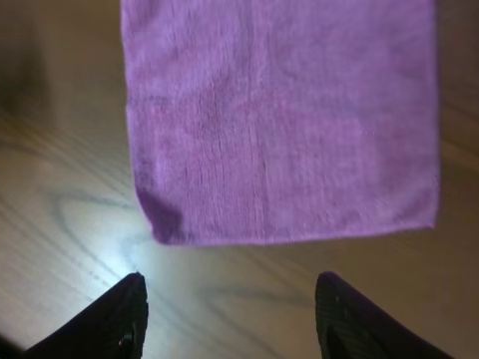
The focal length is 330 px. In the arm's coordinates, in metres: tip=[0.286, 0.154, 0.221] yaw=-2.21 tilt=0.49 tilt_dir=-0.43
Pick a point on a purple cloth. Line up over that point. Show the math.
Purple cloth: pixel (282, 105)
Where the gripper would land: (253, 225)
Gap right in the picture ≈ 0.028 m
Gap up in the picture ≈ 0.118 m
Picture right, in the arm's axes = (cos(yaw), sin(yaw)) = (cos(-2.21), sin(-2.21)) = (-0.597, -0.803)
Picture up, in the arm's axes = (-sin(yaw), cos(yaw)) = (0.803, -0.597)
Move = gap right · picture right + gap up · picture up = 0.028 · (-0.597, -0.803) + 0.118 · (0.803, -0.597) = (0.078, -0.093) m
Goal = tip + move = (0.286, 0.154) + (0.078, -0.093) = (0.364, 0.061) m
Distance to move = √(0.078² + (-0.093)²) = 0.121 m
Lined up before the move (within 0.02 m)? 0.121 ≥ 0.02, so no
